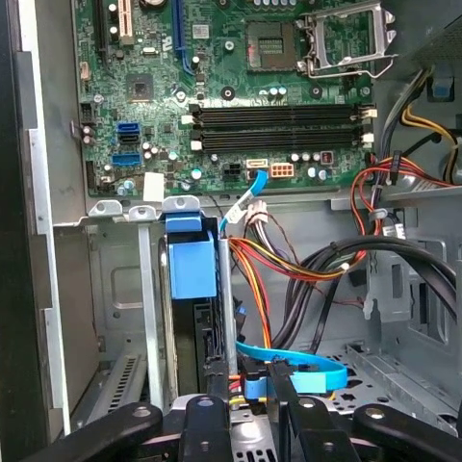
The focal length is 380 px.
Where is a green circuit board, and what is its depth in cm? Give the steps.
Pixel: (137, 82)
Endpoints: (78, 99), (371, 90)
Apparent span = sqrt((371 - 78)**2 + (99 - 90)**2) = 293 px
Actual span ~ 24.9 cm
Depth = focal length * actual span / apparent span = 380 * 24.9 / 293 = 32.3 cm
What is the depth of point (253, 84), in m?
0.323
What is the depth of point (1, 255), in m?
0.156
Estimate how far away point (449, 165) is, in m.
0.309
